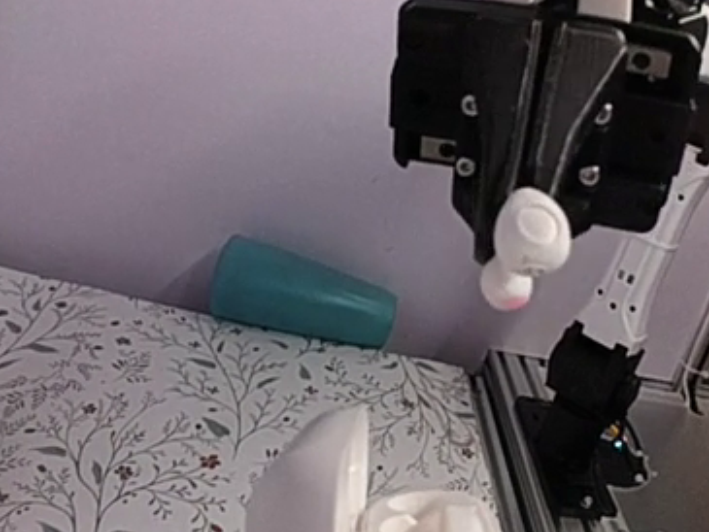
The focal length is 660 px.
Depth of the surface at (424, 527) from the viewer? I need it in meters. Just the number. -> 0.089
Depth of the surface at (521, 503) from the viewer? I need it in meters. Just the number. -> 0.576
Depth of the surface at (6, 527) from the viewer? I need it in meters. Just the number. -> 0.412
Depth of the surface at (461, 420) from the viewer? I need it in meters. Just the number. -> 0.682
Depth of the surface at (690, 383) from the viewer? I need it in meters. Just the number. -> 0.827
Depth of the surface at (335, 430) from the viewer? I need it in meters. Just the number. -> 0.098
